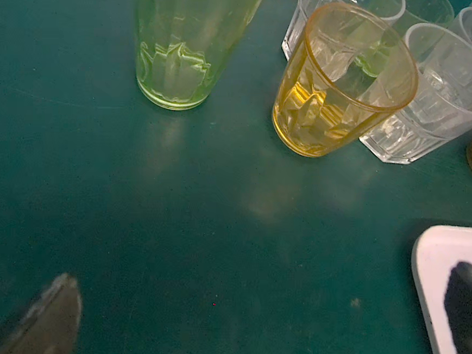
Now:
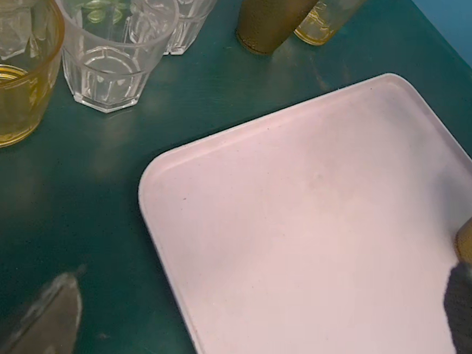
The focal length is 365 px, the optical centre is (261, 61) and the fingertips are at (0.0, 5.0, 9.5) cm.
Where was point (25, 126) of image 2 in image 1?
[326, 147]
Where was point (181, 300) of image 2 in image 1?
out of view
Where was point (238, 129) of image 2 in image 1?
out of view
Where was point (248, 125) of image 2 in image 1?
out of view
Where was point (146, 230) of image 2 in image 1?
[415, 292]
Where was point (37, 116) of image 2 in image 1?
[342, 143]
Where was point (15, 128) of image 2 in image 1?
[318, 144]
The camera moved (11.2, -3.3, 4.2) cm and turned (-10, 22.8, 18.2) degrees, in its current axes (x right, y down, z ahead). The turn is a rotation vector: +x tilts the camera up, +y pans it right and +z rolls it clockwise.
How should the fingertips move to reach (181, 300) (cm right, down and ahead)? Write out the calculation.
Match in image 1: out of view, so can't triangulate
Depth by eye ≈ 24.1 cm
Right of the camera ≈ -5.3 cm
Down from the camera ≈ 14.7 cm
Offset = (right, down, depth) − fingertips = (-5.3, 14.7, 24.1) − (0.0, 5.0, 9.5) = (-5.3, 9.7, 14.6) cm
If I closed now, would that point be between the fingertips? no
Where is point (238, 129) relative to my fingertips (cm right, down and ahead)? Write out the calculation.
Match in image 1: out of view, so can't triangulate
Depth by eye ≈ 33.2 cm
Right of the camera ≈ -2.1 cm
Down from the camera ≈ 5.8 cm
Offset = (right, down, depth) − fingertips = (-2.1, 5.8, 33.2) − (0.0, 5.0, 9.5) = (-2.1, 0.8, 23.7) cm
If I closed now, would that point be between the fingertips? no
